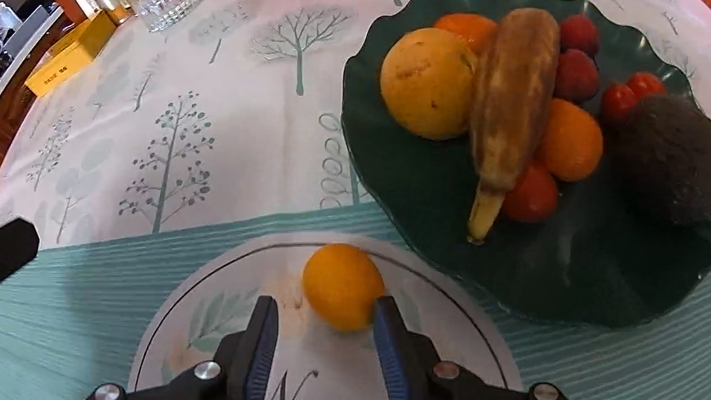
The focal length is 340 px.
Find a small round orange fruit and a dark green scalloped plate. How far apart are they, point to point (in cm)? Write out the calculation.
Small round orange fruit: at (343, 293), depth ≈ 12.6 cm
Dark green scalloped plate: at (602, 279), depth ≈ 10.7 cm
Offset in the image plane ≈ 11.0 cm
Depth offset = 12.6 - 10.7 = 1.9 cm
Distance = √(offset in the image plane² + depth offset²) = √(11.0² + 1.9²) = 11.2 cm
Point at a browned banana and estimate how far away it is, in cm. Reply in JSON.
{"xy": [507, 112], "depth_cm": 10.0}
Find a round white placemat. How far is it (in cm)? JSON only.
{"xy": [333, 381], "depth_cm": 13.5}
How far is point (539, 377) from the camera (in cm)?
11.1
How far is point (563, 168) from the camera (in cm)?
11.8
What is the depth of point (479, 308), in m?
0.133
